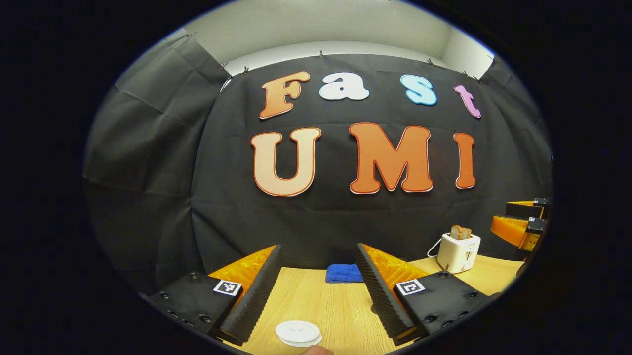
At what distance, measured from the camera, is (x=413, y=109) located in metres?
0.546

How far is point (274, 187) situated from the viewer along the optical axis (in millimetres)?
640

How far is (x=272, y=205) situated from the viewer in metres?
0.641

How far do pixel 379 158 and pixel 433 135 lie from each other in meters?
0.305

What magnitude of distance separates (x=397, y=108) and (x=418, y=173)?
0.337 meters

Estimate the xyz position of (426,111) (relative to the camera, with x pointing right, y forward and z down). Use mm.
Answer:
(514, 532, -371)

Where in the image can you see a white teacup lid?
(298,333)

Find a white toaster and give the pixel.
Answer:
[458,251]

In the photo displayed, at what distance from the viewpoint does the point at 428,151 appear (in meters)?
0.521

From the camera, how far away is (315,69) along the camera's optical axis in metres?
0.675

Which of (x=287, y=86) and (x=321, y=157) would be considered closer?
(x=321, y=157)

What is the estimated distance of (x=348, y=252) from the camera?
59.1 cm

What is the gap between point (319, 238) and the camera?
24.01 inches

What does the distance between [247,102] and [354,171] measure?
67.7 cm

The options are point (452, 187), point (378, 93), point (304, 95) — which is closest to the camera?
point (452, 187)

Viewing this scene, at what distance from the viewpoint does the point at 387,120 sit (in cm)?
56.1

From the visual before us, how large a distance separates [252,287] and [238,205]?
659mm

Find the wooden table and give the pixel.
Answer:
(321, 301)

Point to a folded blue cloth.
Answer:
(344, 272)

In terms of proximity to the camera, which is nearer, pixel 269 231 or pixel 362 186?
pixel 362 186

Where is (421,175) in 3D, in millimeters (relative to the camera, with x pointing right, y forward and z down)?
(410, 517, -24)
